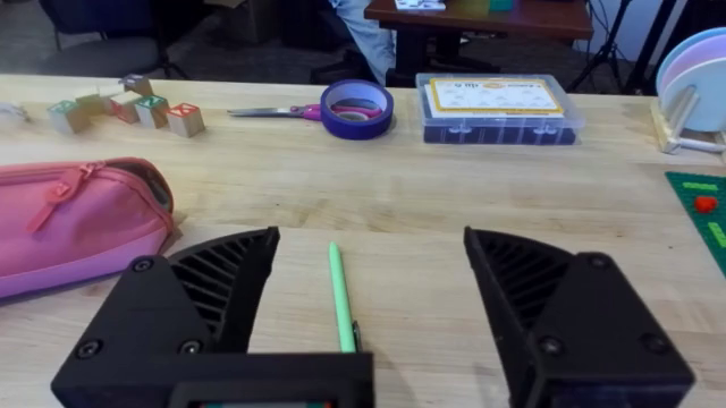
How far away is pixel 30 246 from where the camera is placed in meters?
0.322

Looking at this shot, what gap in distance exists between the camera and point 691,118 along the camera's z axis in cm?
51.6

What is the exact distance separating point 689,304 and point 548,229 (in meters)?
0.124

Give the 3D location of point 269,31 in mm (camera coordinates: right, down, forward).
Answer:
(-773, -1312, 3252)

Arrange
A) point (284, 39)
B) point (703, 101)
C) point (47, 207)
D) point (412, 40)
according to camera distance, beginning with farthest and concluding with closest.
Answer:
point (284, 39)
point (412, 40)
point (703, 101)
point (47, 207)

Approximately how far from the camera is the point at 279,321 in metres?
0.329

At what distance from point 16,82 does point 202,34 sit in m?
2.975

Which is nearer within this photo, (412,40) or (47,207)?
(47,207)

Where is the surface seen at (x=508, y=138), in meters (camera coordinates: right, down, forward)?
(0.175, -0.074, 0.517)

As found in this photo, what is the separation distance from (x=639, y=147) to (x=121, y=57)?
2.021 m

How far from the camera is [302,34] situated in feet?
10.087

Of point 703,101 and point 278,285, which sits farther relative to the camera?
point 703,101

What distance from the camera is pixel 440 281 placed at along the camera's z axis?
0.359m

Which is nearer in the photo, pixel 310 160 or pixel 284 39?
pixel 310 160

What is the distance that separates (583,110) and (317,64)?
8.295ft

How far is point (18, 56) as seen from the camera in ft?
9.381

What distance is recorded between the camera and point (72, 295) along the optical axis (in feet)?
1.133

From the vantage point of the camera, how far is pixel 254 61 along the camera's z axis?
2.926 metres

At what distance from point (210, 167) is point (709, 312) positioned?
1.644 feet

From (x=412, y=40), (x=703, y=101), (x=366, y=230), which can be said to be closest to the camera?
(x=366, y=230)

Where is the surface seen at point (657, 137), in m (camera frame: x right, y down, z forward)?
(0.376, -0.079, 0.538)

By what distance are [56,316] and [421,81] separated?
1.584ft

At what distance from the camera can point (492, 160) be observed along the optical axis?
0.497 metres
